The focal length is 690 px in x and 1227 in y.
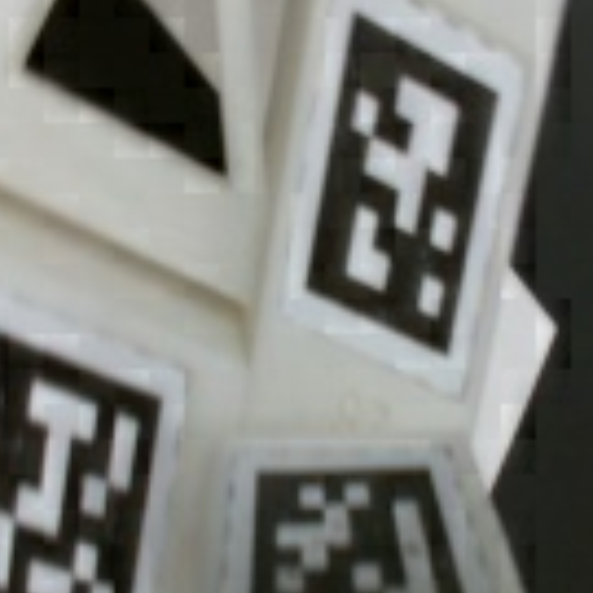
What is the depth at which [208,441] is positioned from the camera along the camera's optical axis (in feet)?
0.319

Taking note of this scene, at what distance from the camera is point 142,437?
0.314ft

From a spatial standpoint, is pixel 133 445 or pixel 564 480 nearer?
pixel 133 445

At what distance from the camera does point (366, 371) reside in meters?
0.099

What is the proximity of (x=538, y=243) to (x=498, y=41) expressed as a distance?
104 mm

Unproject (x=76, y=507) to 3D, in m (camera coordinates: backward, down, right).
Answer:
(-0.095, 0.016, -0.030)

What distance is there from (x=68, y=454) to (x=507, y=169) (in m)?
0.065

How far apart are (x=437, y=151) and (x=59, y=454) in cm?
5.7

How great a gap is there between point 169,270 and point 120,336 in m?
0.011

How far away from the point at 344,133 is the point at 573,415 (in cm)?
13.2

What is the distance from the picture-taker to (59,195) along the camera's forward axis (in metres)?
0.097

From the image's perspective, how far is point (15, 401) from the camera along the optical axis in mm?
93

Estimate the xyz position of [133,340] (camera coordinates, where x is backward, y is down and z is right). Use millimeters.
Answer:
(-94, 3, -22)

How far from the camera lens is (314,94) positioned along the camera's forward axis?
0.094 metres

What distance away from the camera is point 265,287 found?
9.6 centimetres

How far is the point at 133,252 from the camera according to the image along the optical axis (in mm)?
101

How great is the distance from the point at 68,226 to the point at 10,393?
15 mm

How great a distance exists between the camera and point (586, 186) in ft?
0.634

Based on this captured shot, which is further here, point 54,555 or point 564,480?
point 564,480

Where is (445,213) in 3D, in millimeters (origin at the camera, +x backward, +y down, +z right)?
(-98, -7, 21)

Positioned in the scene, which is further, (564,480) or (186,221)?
(564,480)
